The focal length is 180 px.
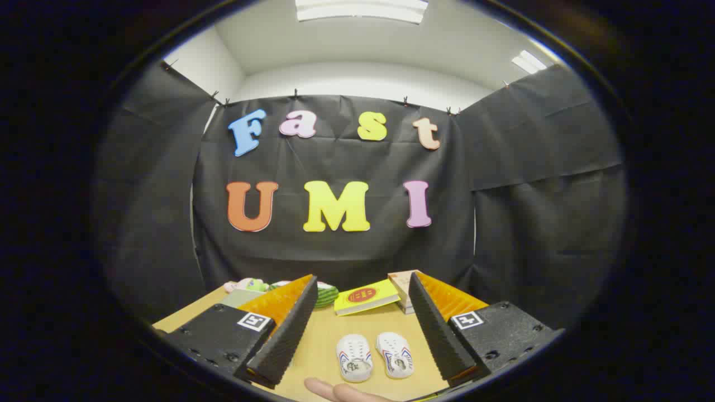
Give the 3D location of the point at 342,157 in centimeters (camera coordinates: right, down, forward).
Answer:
(-11.4, -29.5, 96.5)

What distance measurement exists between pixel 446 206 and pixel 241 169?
1221 millimetres

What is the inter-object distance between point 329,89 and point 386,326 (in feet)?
5.30

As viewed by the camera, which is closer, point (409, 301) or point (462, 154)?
point (409, 301)

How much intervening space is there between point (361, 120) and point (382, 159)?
0.33m

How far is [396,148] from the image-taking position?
3.401 feet

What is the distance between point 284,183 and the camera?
0.87 meters

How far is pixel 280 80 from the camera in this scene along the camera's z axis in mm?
1020

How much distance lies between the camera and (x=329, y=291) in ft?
2.13

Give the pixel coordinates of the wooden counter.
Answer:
(324, 340)

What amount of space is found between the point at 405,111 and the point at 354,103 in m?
0.37

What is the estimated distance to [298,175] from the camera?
0.90m

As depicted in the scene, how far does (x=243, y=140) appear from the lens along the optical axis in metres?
0.83

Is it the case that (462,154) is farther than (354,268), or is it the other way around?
(462,154)

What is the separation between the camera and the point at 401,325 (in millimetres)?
490

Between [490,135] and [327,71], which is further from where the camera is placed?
[327,71]

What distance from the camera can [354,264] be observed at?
886 millimetres

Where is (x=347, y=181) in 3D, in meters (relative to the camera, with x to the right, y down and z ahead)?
(-0.080, -0.137, 0.953)
